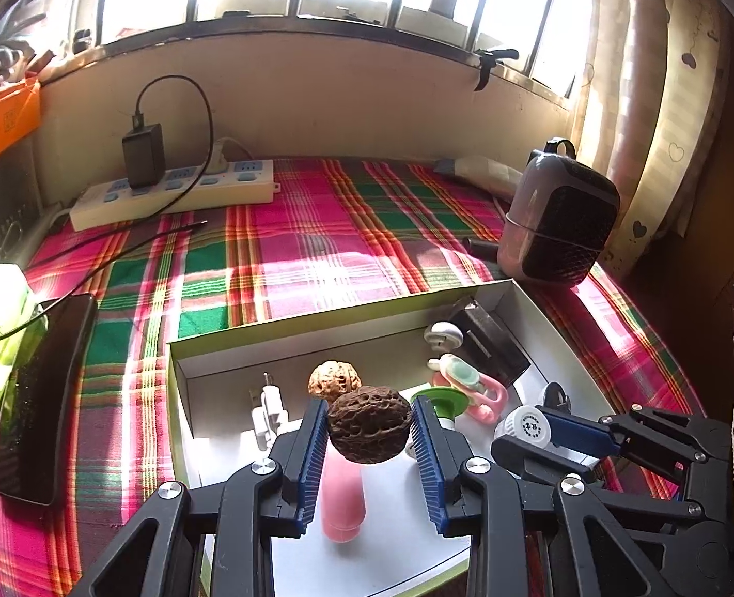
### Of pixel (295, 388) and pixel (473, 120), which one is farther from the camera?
pixel (473, 120)

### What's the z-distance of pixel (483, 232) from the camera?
~14.3 inches

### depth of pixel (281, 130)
~15.9 inches

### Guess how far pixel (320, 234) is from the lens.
~11.5 inches

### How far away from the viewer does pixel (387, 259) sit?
~11.1 inches

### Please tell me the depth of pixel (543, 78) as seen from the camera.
~17.8 inches

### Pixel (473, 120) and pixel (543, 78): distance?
~8.6 inches

